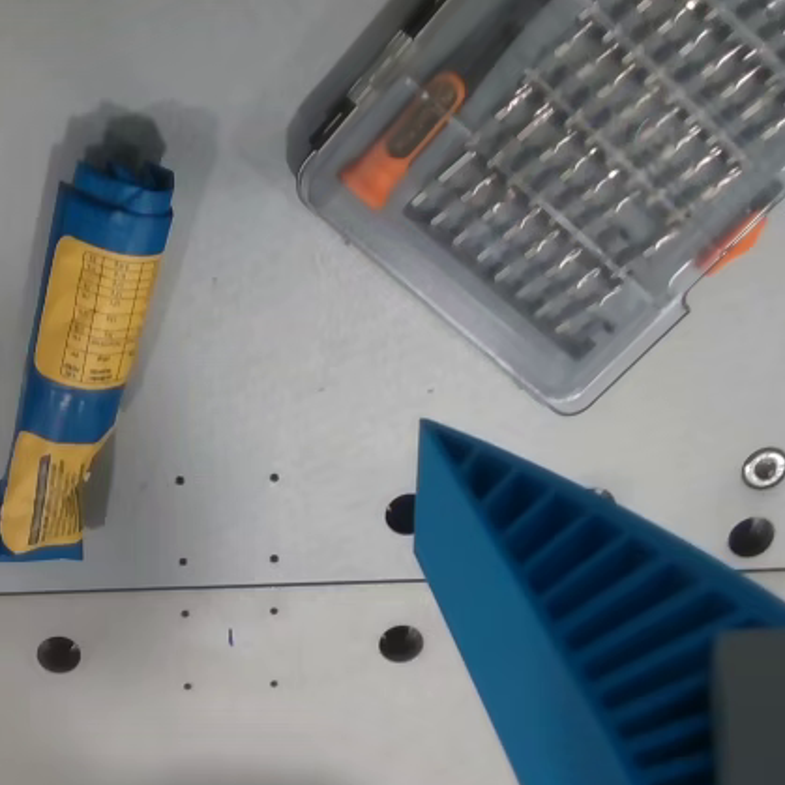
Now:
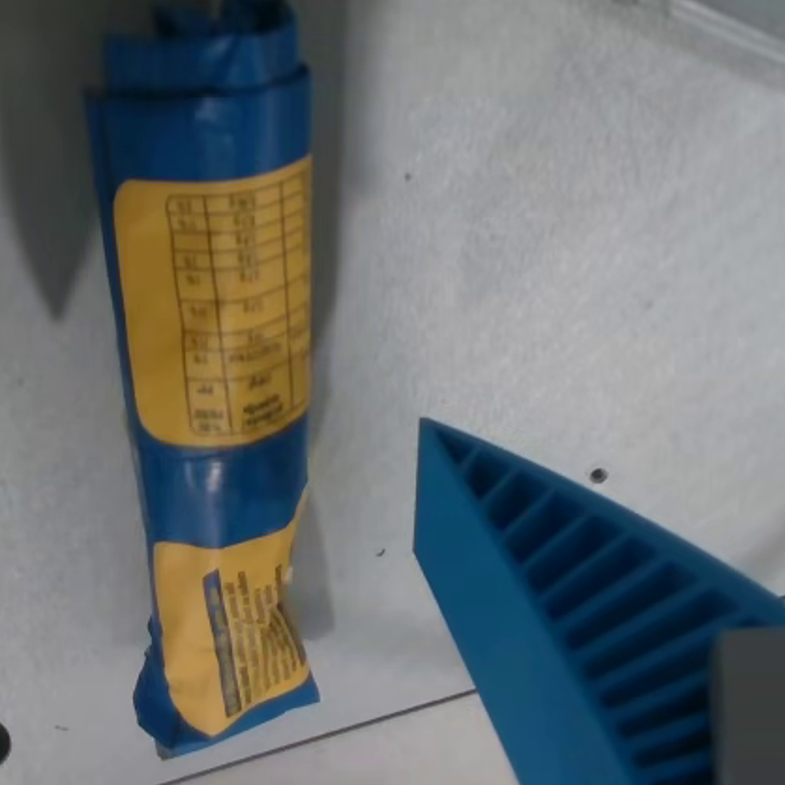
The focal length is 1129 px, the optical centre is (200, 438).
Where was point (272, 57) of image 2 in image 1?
[156, 202]
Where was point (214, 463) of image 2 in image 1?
[67, 395]
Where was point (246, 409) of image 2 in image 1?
[92, 371]
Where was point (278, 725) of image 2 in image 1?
[52, 577]
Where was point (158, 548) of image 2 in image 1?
[21, 434]
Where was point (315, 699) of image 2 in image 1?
[81, 556]
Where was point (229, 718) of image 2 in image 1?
[29, 546]
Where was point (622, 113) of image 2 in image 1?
[329, 285]
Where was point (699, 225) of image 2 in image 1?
[356, 355]
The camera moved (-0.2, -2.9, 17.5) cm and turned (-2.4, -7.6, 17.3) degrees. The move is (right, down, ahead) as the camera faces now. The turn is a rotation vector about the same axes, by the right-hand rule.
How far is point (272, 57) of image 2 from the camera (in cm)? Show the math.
Same point in image 1: (156, 202)
Lens distortion: small
With the camera's turn undone = (156, 202) rotated by (2.4, 7.6, -17.3) degrees = (228, 154)
Parallax in y = 154 - 57 = 97 px
Pixels from centre = 154 - 438 = -284 px
Depth = (focal length · move down - pixels from centre · move ahead) / parallax = (1129 · (-2.9) - (-284) · 17.5) / 97 = (-3274.1 - (-4970)) / 97 = 1695.9 / 97 = 17.5 cm
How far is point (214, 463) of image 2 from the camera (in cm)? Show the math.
Same point in image 1: (67, 395)
Lens distortion: small
With the camera's turn undone = (67, 395) rotated by (2.4, 7.6, -17.3) degrees = (201, 368)
Parallax in y = 368 - 463 = -95 px
Pixels from centre = 368 - 438 = -70 px
Depth = (focal length · move down - pixels from centre · move ahead) / parallax = (1129 · (-2.9) - (-70) · 17.5) / (-95) = (-3274.1 - (-1225)) / (-95) = -2049.1 / (-95) = 21.6 cm
